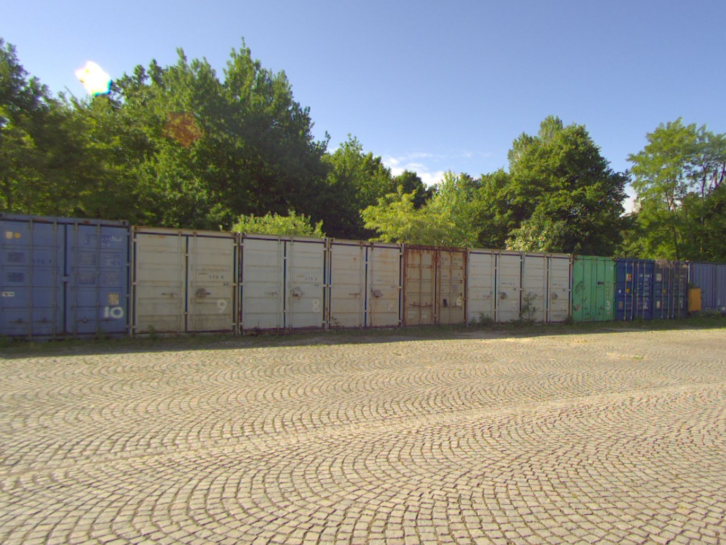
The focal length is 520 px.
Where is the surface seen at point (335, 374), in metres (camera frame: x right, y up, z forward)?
(-0.43, -1.58, 8.48)

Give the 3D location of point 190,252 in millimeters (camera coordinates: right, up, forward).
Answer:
(-4210, 468, 13226)

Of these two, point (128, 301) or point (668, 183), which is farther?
point (668, 183)

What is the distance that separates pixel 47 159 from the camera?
27.5m

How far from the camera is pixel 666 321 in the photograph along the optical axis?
65.4 feet

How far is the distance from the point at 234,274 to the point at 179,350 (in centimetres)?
342

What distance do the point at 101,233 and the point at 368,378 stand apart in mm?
7749

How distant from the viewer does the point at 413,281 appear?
16.0 m

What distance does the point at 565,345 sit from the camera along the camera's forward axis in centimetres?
1267

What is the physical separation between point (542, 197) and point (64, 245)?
1400 inches

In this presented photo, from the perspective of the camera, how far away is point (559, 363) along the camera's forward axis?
9.80m

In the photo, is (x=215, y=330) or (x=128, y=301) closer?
(x=128, y=301)

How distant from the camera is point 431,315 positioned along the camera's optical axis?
1628cm

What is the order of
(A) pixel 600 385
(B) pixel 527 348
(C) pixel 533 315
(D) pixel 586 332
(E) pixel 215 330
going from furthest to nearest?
(C) pixel 533 315 > (D) pixel 586 332 > (E) pixel 215 330 > (B) pixel 527 348 > (A) pixel 600 385

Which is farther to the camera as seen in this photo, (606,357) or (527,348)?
(527,348)

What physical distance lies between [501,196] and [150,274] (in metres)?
37.9

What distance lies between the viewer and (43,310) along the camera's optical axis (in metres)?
11.9

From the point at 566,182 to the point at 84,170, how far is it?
3576cm

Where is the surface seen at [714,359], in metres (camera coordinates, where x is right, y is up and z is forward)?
(7.62, -1.80, 10.68)

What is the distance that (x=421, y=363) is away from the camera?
9.57 meters

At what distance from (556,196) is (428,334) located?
28.9m

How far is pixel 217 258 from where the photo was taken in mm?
13502

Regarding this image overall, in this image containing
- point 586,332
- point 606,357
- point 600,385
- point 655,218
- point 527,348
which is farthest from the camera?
point 655,218
